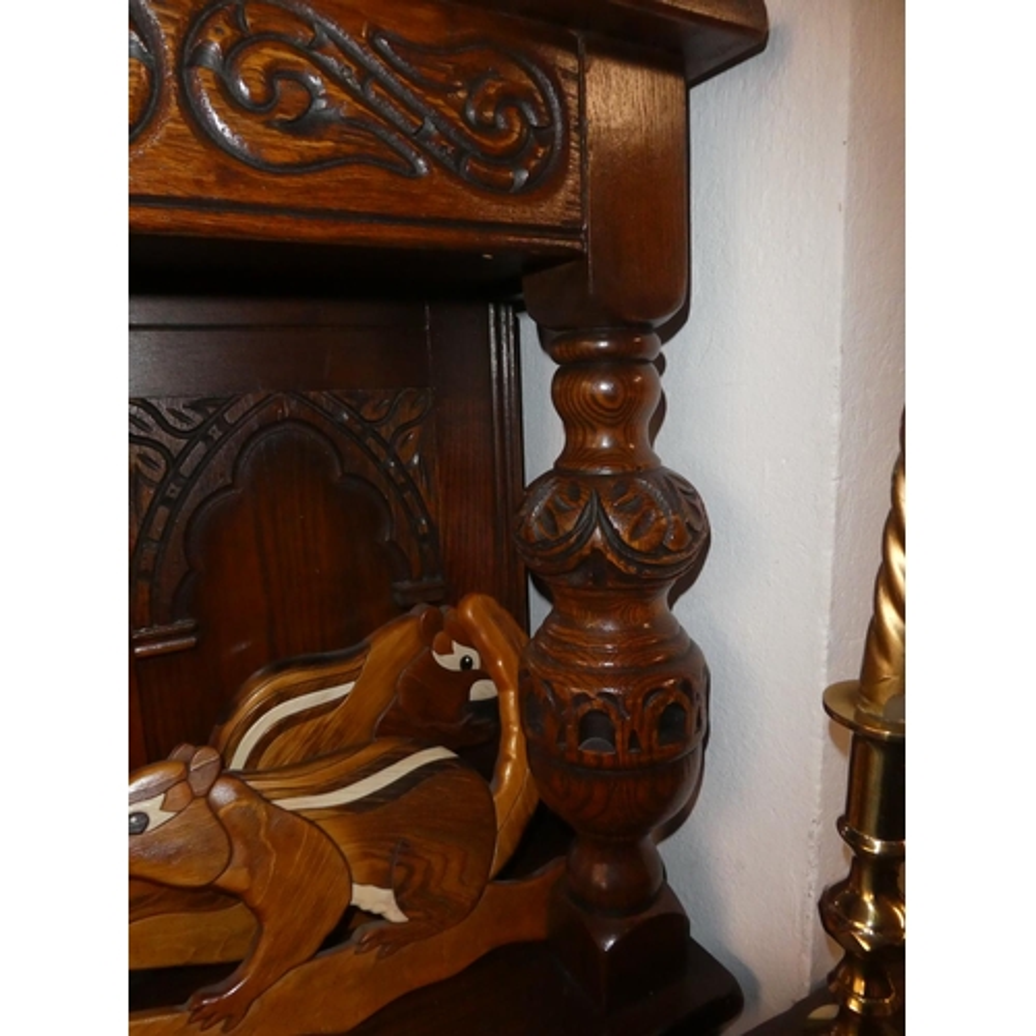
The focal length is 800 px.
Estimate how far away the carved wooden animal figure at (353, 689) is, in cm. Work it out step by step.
Endpoints: (230, 711), (489, 682)
Actual span: about 21.8 cm
Apparent span = sqrt((489 - 230)^2 + (711 - 682)^2) = 261 px
Distance from the camera = focal length * actual span / apparent span = 800 * 21.8 / 261 = 66.8 cm
